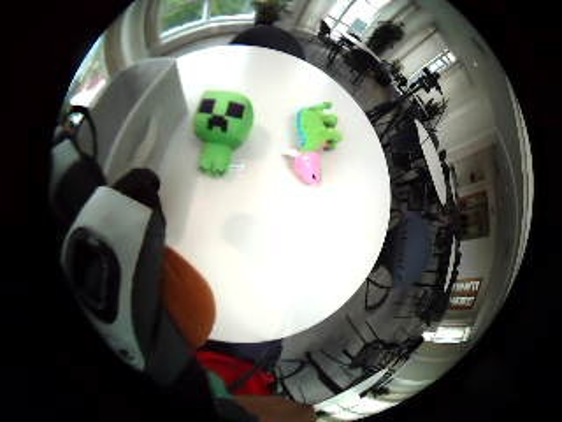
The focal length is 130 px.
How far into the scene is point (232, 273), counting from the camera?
25.1 centimetres
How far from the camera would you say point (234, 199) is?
29.0 centimetres
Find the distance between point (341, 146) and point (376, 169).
17.2 centimetres
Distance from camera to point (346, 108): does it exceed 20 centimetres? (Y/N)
Y
